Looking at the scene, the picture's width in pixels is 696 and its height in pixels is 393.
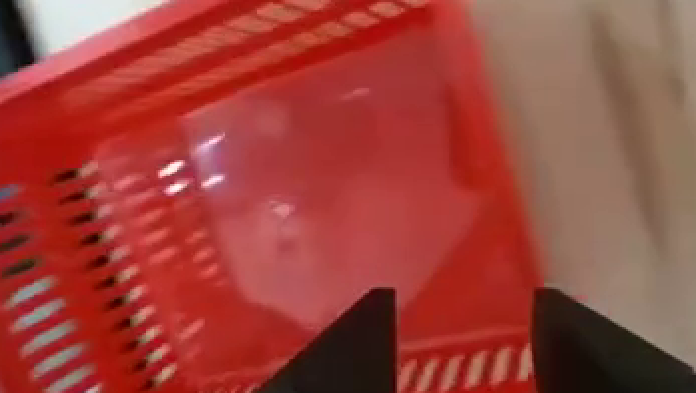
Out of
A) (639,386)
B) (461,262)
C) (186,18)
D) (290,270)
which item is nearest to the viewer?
(639,386)

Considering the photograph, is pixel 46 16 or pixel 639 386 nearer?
pixel 639 386

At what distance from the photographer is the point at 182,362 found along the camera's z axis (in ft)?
0.721

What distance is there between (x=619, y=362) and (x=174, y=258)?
0.531 feet

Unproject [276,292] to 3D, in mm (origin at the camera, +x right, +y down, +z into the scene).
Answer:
(-21, 29, 201)

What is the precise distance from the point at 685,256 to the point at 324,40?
0.338ft

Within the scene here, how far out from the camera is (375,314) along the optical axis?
3.64 inches

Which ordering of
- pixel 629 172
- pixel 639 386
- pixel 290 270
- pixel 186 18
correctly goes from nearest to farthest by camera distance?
pixel 639 386
pixel 186 18
pixel 629 172
pixel 290 270

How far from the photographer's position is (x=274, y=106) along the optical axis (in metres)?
0.186

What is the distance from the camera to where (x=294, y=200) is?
7.50 inches

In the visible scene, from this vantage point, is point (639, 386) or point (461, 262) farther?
point (461, 262)

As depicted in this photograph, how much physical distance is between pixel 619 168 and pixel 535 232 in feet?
0.088

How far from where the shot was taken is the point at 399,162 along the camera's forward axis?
0.570ft

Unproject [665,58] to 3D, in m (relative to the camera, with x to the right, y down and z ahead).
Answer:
(0.072, -0.031, 0.141)

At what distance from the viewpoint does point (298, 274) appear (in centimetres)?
19.6

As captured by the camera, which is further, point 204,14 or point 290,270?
point 290,270

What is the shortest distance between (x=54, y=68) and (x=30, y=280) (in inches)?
2.97

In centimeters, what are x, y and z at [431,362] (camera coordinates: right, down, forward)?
(2.4, 4.7, 18.1)

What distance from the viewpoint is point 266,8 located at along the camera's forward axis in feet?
0.437

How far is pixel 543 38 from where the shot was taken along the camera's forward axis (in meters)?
0.152

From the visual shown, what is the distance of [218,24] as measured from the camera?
0.444 ft

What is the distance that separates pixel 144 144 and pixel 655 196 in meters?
0.147

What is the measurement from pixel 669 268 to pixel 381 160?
0.258ft
